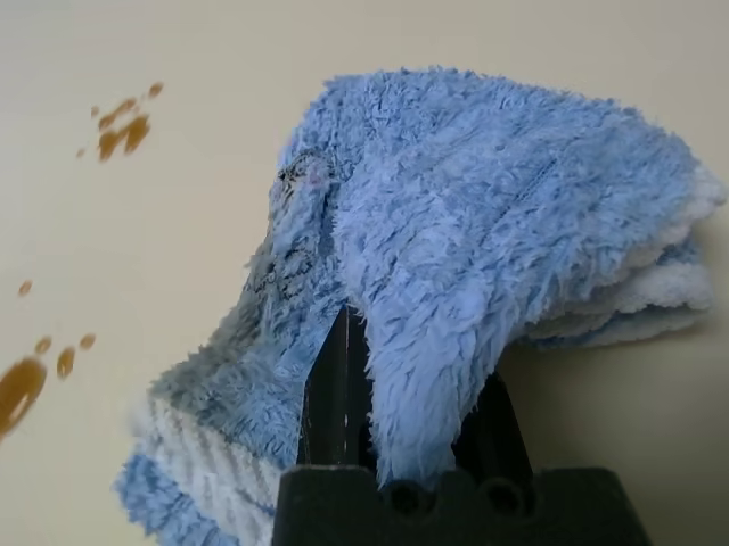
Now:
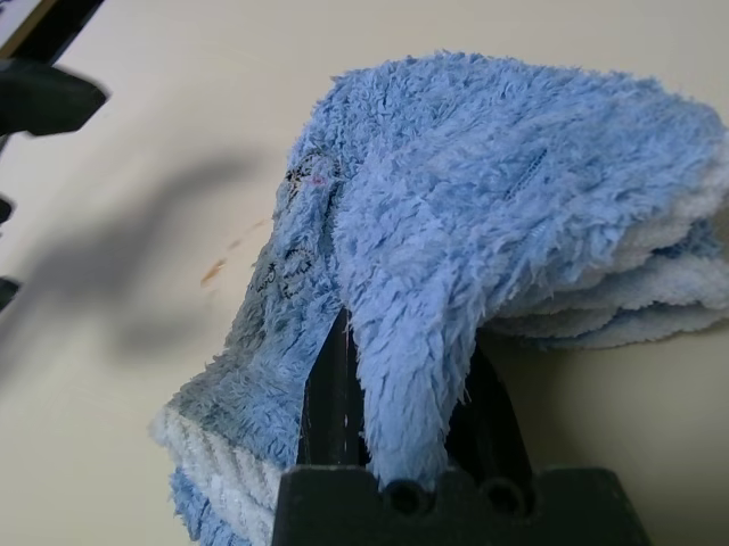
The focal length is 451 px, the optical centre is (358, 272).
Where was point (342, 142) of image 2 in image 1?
moved
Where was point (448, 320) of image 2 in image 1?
moved
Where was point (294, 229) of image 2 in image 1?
moved
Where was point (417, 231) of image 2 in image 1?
moved
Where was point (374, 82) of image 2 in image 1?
moved
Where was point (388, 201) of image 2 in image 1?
moved
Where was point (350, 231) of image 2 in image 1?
moved
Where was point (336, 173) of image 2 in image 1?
moved
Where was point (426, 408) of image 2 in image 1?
moved
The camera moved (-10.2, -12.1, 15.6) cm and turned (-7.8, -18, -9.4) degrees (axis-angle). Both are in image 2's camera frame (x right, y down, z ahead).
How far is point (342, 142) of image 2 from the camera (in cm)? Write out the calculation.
Same point in image 1: it moved, so can't triangulate
Depth ≈ 11.5 cm
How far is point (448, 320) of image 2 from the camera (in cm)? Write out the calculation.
Same point in image 1: it moved, so can't triangulate
Depth ≈ 7.0 cm
